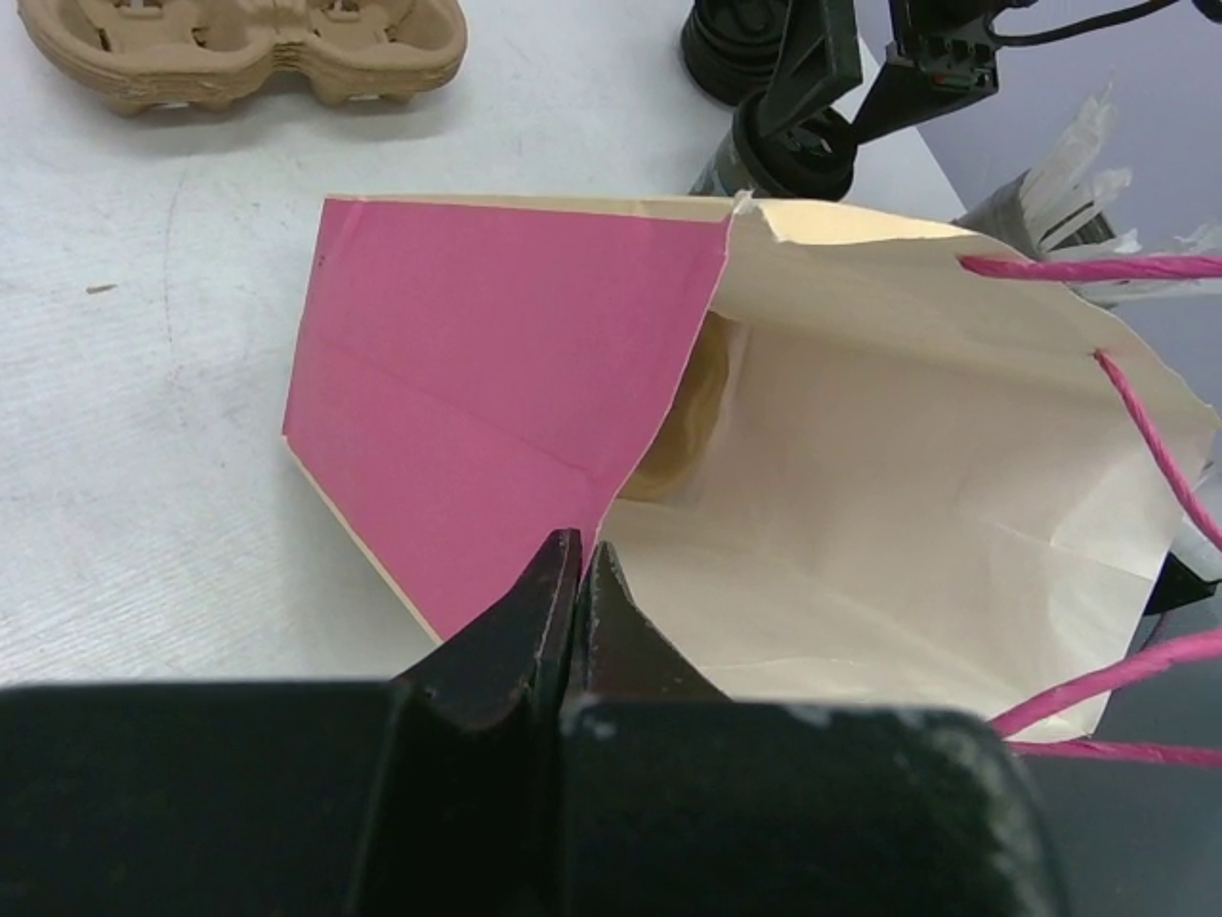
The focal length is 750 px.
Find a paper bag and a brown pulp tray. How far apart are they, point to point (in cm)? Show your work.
Paper bag: pixel (909, 505), depth ~ 31.2 cm
Brown pulp tray: pixel (142, 52), depth ~ 34.1 cm
Difference across the image ~ 39.8 cm
Depth difference = 34.1 - 31.2 = 2.9 cm
Straight-line distance = sqrt(difference across the image**2 + depth difference**2) = sqrt(39.8**2 + 2.9**2) = 39.9 cm
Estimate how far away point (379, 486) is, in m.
0.221
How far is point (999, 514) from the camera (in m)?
0.287
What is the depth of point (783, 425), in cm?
35.8
